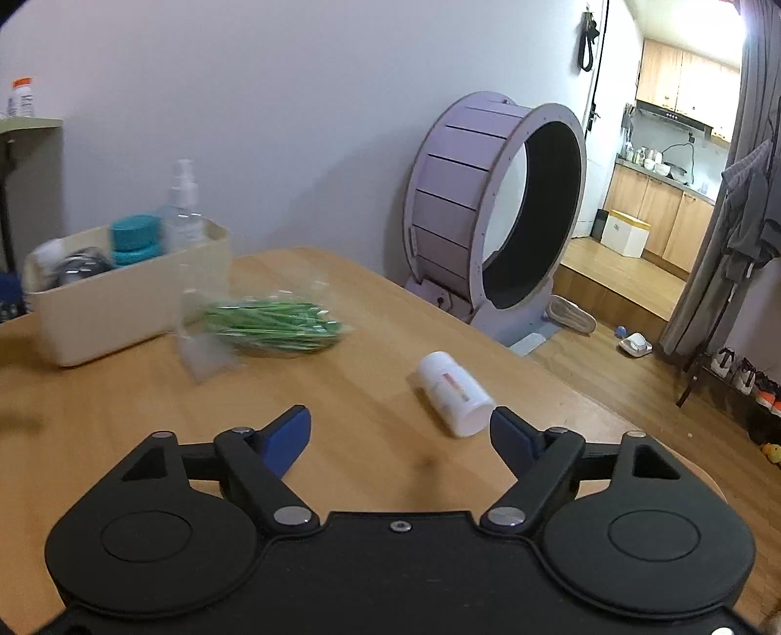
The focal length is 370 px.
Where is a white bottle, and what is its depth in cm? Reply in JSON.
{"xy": [453, 393], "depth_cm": 22.8}
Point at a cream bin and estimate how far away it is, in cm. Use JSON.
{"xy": [127, 303], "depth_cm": 22.4}
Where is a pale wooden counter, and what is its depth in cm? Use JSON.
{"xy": [121, 415], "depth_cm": 18.7}
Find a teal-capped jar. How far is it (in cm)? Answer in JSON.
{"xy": [136, 239], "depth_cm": 22.7}
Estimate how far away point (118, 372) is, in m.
0.22
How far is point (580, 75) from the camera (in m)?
1.64
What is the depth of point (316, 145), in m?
0.92
